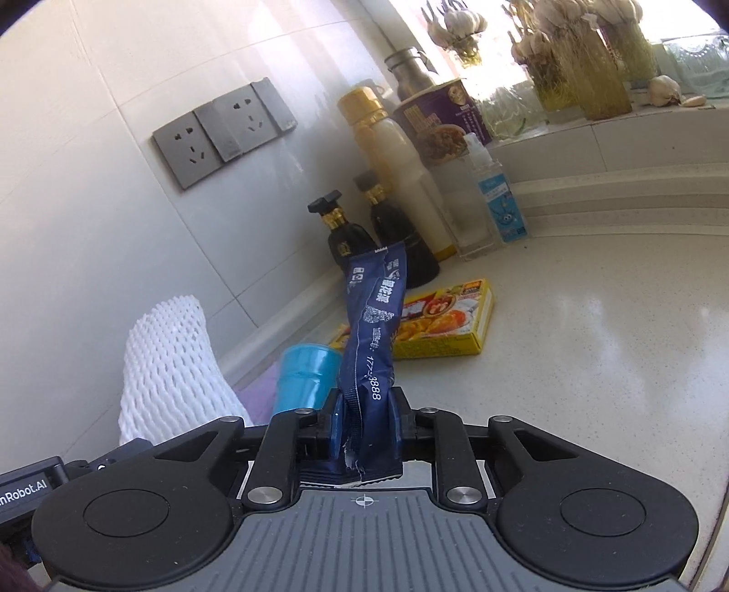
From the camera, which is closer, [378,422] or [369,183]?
[378,422]

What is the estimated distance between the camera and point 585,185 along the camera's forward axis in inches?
11.28

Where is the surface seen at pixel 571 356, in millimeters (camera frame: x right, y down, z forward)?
(137, 27, 201)

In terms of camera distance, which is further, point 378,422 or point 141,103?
point 141,103

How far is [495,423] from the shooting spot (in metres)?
0.085

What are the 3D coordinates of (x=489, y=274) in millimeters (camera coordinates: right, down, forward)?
(128, -44, 348)

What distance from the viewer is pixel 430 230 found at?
414 mm

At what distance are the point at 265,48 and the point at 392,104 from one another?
0.700 feet

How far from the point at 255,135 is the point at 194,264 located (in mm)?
176

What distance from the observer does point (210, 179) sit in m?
0.349

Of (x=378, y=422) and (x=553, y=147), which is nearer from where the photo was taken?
(x=378, y=422)

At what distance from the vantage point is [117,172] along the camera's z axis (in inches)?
11.27

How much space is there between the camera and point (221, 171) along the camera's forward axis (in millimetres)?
354

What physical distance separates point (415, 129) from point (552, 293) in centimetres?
29.7

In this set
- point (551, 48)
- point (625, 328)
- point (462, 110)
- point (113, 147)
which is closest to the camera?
point (625, 328)

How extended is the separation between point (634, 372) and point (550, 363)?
0.201 feet

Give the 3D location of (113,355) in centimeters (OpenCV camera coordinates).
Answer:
(-29.2, 4.6, 30.6)

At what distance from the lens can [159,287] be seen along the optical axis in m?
0.332

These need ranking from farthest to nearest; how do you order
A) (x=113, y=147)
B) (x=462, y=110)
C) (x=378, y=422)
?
1. (x=462, y=110)
2. (x=113, y=147)
3. (x=378, y=422)

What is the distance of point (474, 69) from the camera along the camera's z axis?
0.336 meters

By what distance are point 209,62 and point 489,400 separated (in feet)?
1.627

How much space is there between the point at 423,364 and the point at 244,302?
0.229 m

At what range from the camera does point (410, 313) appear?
0.316 meters
